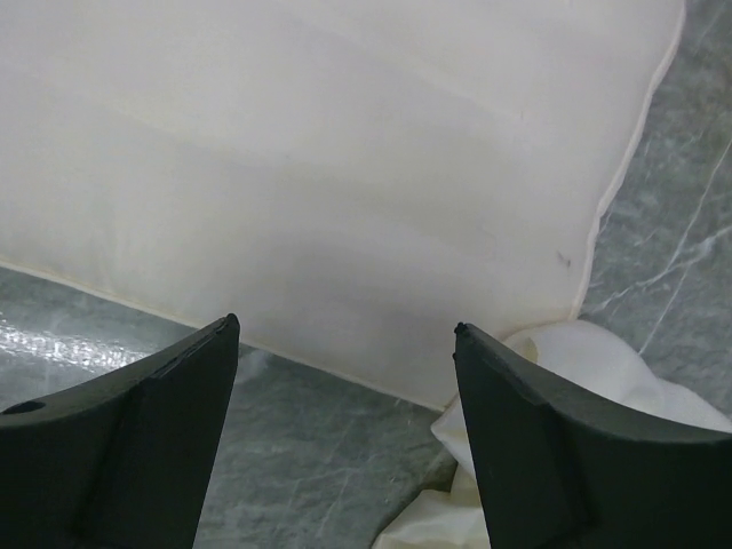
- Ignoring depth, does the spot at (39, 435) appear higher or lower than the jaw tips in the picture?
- Lower.
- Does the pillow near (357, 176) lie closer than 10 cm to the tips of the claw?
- Yep.
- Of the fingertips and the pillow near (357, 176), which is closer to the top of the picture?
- The pillow near (357, 176).
